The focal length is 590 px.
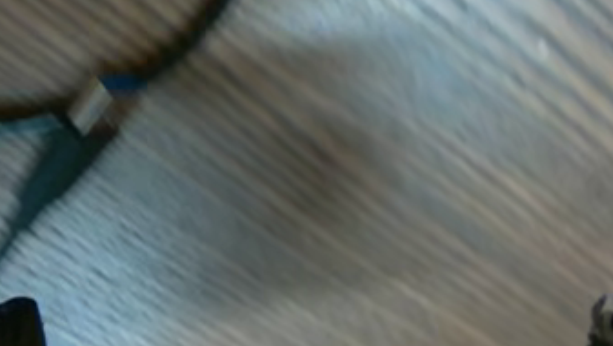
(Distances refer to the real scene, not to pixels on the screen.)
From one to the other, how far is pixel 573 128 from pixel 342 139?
0.063 meters

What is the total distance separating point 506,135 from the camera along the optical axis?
156 millimetres

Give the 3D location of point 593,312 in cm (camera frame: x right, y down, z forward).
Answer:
(8.7, 4.2, 17.9)

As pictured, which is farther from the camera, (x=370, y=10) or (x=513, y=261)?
(x=513, y=261)

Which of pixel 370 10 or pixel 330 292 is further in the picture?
pixel 330 292

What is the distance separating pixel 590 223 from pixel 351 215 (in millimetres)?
69

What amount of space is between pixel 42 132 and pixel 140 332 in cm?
6.1

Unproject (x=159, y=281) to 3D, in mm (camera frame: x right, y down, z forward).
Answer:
(-39, 29, 161)

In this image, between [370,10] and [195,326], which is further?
[195,326]

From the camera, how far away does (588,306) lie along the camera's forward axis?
0.583 ft

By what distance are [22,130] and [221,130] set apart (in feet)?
0.155

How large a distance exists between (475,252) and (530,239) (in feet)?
0.053

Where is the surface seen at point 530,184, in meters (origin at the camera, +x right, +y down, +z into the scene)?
(0.062, 0.003, 0.162)

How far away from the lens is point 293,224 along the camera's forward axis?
15.9 centimetres

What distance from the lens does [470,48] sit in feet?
0.483

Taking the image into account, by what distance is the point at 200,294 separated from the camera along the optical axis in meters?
0.164

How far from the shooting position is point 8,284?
0.158 metres

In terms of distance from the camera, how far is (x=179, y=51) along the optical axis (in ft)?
0.462

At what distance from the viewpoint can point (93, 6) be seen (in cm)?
13.5

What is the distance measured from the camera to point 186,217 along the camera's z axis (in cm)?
15.6

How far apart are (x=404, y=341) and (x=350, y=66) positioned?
8.3 cm
